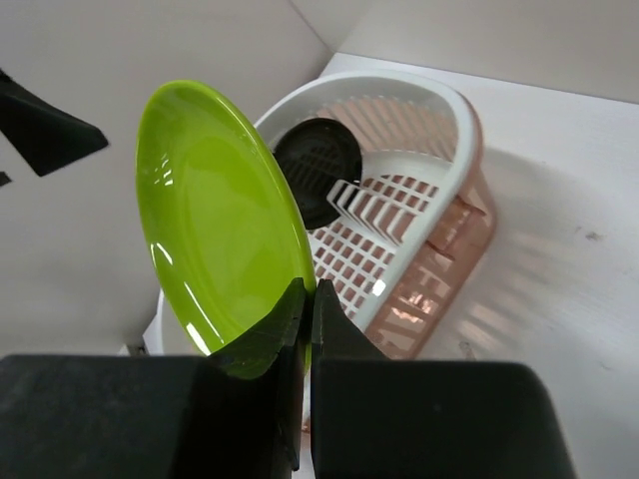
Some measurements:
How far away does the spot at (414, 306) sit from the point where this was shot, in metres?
I'd estimate 0.360 m.
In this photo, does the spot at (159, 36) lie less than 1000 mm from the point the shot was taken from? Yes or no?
Yes
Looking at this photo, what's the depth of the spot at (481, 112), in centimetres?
Around 50.8 cm.
